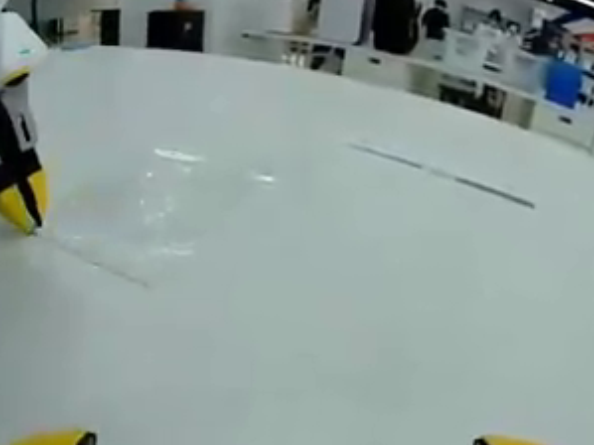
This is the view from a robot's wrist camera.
Operator: Estimate the camera's range to the point at x=291, y=126. Use metres.
Robot: Roughly 0.687 m.
Operator: What's the range from the camera to the point at x=324, y=410 in metres?
Robot: About 0.218 m.
Operator: what is distance between the point at x=324, y=410 and the point at x=471, y=362
Use metres.
Robot: About 0.114 m, straight-line.
